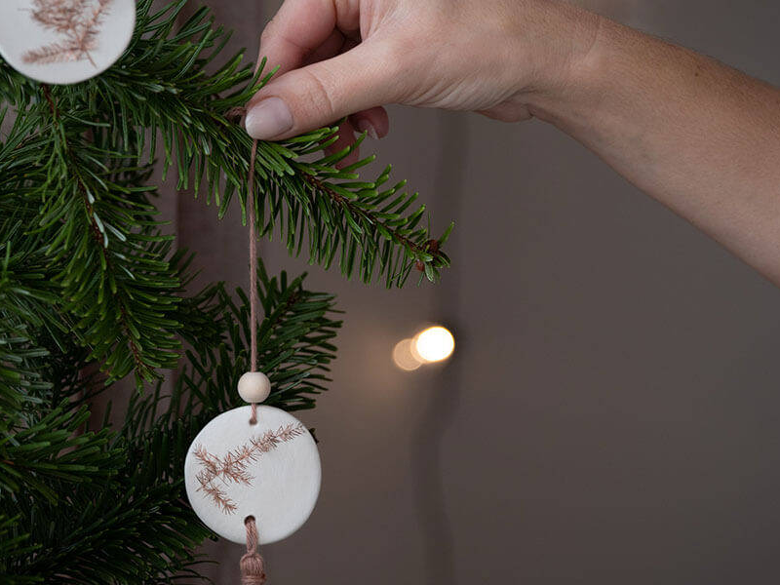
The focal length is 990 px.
Prompt: How far away does the hanging ornament at pixel (253,456) sit from the point where this was shot, in mm?
Response: Approx. 419 mm.

Prompt: Give me the direct distance from the twine string at pixel (253,257) to the point at (658,64). Measure in mm.
Response: Approx. 255 mm.

Prompt: Estimate the true distance between the point at (178,116) and the hanging ornament at pixel (253,456). Measure in mm.
Response: Approx. 149 mm.

Prompt: Would the twine string be more than 800 mm from the camera in this shot? (yes/no)
Response: No.

Prompt: Tell me the distance from the viewpoint to the point at (658,64). Measure in mm.
Response: Approx. 512 mm.

Prompt: Who is nearer to the camera, the point at (140,458) or the point at (123,320)?
Response: The point at (123,320).

